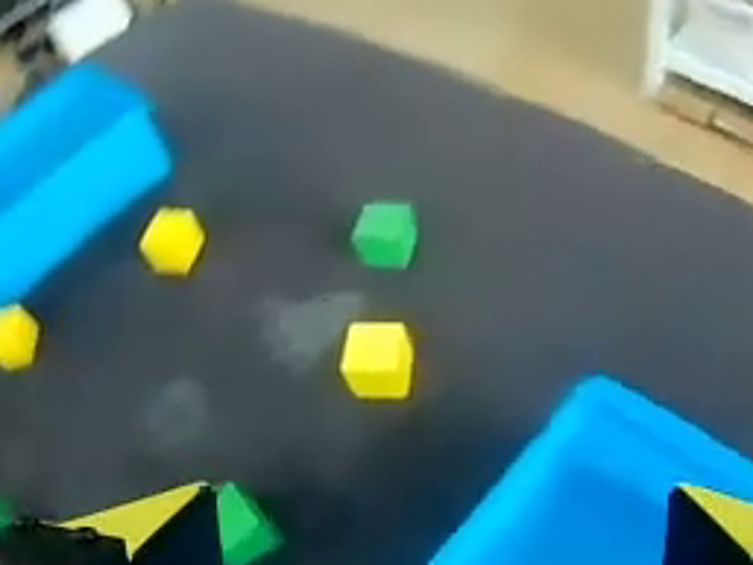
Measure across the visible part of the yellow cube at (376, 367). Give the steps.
Actual span ~ 4.2 cm
Edge pixels: (376, 323), (376, 399)
Span in the image = 399 - 323 = 76 px
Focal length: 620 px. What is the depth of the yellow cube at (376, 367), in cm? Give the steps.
Distance = focal length * actual span / span in the image = 620 * 4.2 / 76 = 34.3 cm
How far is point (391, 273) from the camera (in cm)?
39.2
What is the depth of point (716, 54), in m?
1.40
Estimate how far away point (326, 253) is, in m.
0.41
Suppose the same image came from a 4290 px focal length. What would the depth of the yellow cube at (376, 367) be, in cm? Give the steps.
Distance = focal length * actual span / span in the image = 4290 * 4.2 / 76 = 237.1 cm
